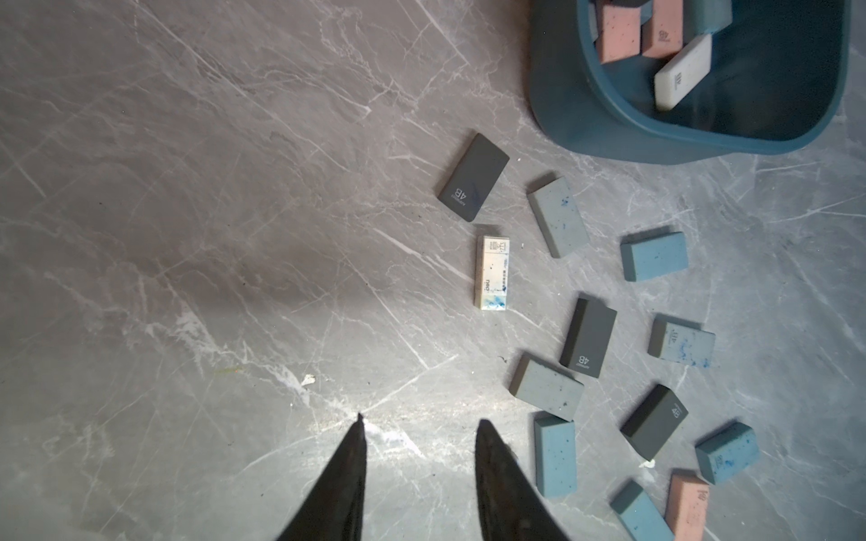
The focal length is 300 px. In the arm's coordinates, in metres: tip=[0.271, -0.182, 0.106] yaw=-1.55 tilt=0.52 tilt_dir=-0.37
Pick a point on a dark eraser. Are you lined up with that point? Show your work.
Dark eraser: at (473, 179)
Going straight down, the gripper lands at: (391, 355)
Error right in the image ≈ 0.049 m
Error up in the image ≈ 0.100 m
Image right, in the arm's axes = (cos(yaw), sin(yaw)) = (cos(-1.55), sin(-1.55)) = (0.021, -1.000)
Image up, in the arm's axes = (-sin(yaw), cos(yaw)) = (1.000, 0.021)
Move = error right × image right + error up × image up = 0.049 × (0.021, -1.000) + 0.100 × (1.000, 0.021) = (0.101, -0.047) m
New position = tip + move = (0.271, -0.182) + (0.101, -0.047) = (0.372, -0.229) m
Distance to move = √(0.101² + (-0.047)²) = 0.111 m
Lined up (within 0.02 m)? 0.111 ≥ 0.02, so no
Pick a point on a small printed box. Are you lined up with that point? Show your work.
Small printed box: at (491, 262)
Going straight down, the gripper lands at: (391, 355)
Error right in the image ≈ 0.059 m
Error up in the image ≈ 0.053 m
Image right, in the arm's axes = (cos(yaw), sin(yaw)) = (cos(-1.55), sin(-1.55)) = (0.021, -1.000)
Image up, in the arm's axes = (-sin(yaw), cos(yaw)) = (1.000, 0.021)
Move = error right × image right + error up × image up = 0.059 × (0.021, -1.000) + 0.053 × (1.000, 0.021) = (0.054, -0.058) m
New position = tip + move = (0.271, -0.182) + (0.054, -0.058) = (0.325, -0.240) m
Distance to move = √(0.054² + (-0.058)²) = 0.079 m
Lined up (within 0.02 m)? 0.079 ≥ 0.02, so no
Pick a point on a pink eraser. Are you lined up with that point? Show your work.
Pink eraser: at (618, 43)
Going straight down, the gripper lands at: (391, 355)
Error right in the image ≈ 0.144 m
Error up in the image ≈ 0.183 m
Image right, in the arm's axes = (cos(yaw), sin(yaw)) = (cos(-1.55), sin(-1.55)) = (0.021, -1.000)
Image up, in the arm's axes = (-sin(yaw), cos(yaw)) = (1.000, 0.021)
Move = error right × image right + error up × image up = 0.144 × (0.021, -1.000) + 0.183 × (1.000, 0.021) = (0.186, -0.140) m
New position = tip + move = (0.271, -0.182) + (0.186, -0.140) = (0.457, -0.322) m
Distance to move = √(0.186² + (-0.140)²) = 0.233 m
Lined up (within 0.02 m)? 0.233 ≥ 0.02, so no
